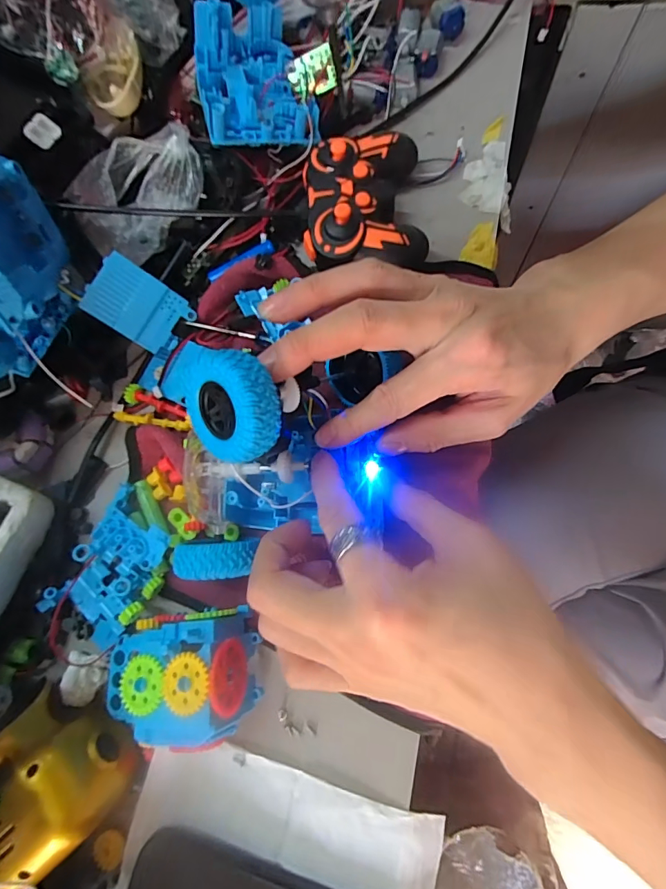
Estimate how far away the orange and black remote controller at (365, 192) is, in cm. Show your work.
Opposite edges: (391, 132), (391, 263)
Real size: about 8.6 cm
Size in the image = 263 - 132 = 131 px
Focal length: about 420 px
Depth = focal length * real size / size in the image = 420 * 8.6 / 131 = 27.6 cm
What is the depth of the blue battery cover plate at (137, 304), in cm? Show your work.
Opposite edges: (88, 285), (176, 342)
Real size: about 6.9 cm
Size in the image = sqrt((176 - 88)^2 + (342 - 285)^2) = 105 px
Depth = focal length * real size / size in the image = 420 * 6.9 / 105 = 27.6 cm
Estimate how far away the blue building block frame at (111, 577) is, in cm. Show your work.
Opposite edges: (134, 486), (40, 612)
Real size: about 9.4 cm
Size in the image = sqrt((134 - 40)^2 + (612 - 486)^2) = 157 px
Depth = focal length * real size / size in the image = 420 * 9.4 / 157 = 25.1 cm
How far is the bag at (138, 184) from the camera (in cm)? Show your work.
Opposite edges: (88, 239), (193, 146)
Real size: about 9.6 cm
Size in the image = sqrt((193 - 88)^2 + (239 - 146)^2) = 140 px
Depth = focal length * real size / size in the image = 420 * 9.6 / 140 = 28.8 cm
